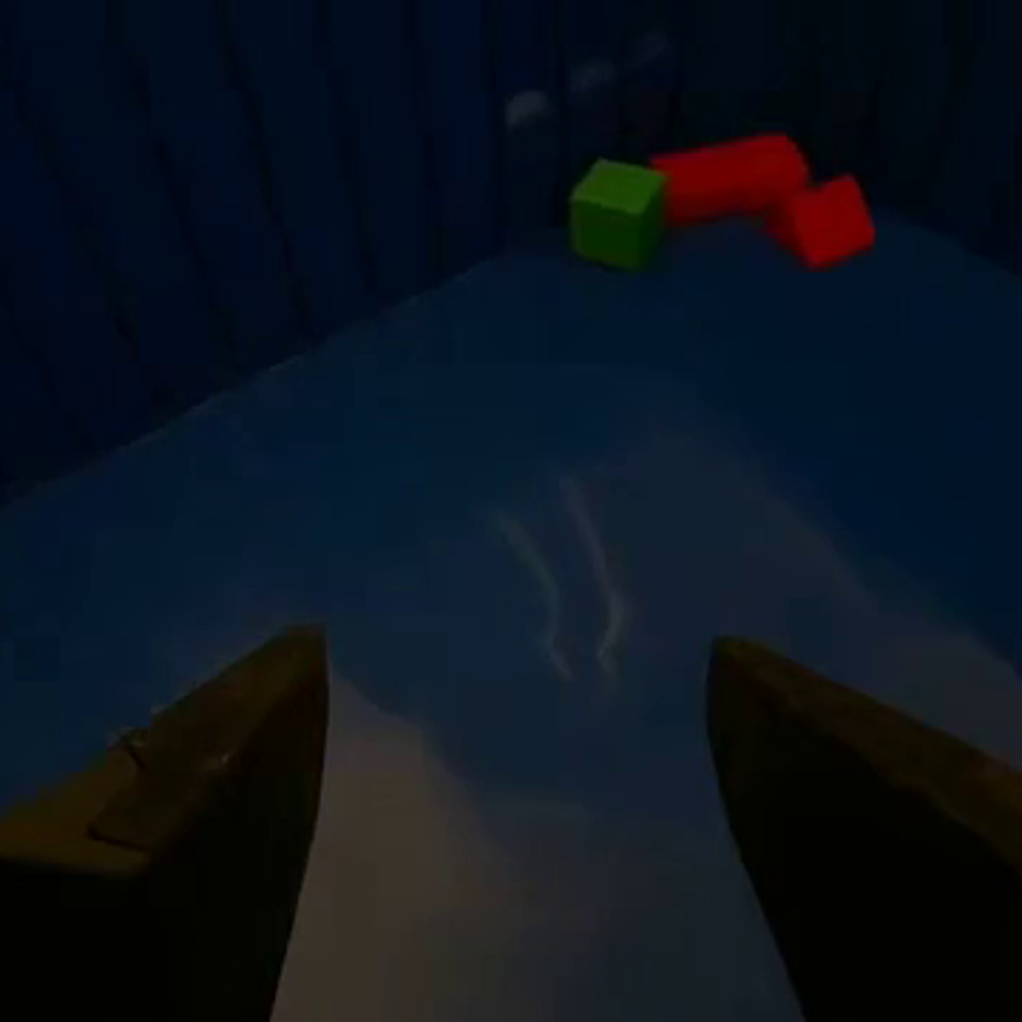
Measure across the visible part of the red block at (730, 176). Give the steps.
Real size ≈ 3.1 cm
Edges: (724, 142), (738, 212)
Apparent size = √((738 − 724)² + (212 − 142)²) = 71 px
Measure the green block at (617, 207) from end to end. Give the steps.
Real size ≈ 4.1 cm
Edges: (617, 163), (617, 268)
Apparent size = 268 − 163 = 105 px
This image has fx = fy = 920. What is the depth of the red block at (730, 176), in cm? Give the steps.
Depth = focal length × real size / apparent size = 920 × 3.1 / 71 = 40.2 cm
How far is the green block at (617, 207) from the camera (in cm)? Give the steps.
Depth = focal length × real size / apparent size = 920 × 4.1 / 105 = 35.9 cm
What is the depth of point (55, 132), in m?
0.269
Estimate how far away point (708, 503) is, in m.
0.300
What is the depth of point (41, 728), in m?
0.278
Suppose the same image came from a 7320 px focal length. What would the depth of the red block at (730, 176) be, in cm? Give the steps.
Depth = focal length × real size / apparent size = 7320 × 3.1 / 71 = 319.6 cm
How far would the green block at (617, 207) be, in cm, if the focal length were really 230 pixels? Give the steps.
Depth = focal length × real size / apparent size = 230 × 4.1 / 105 = 9.0 cm
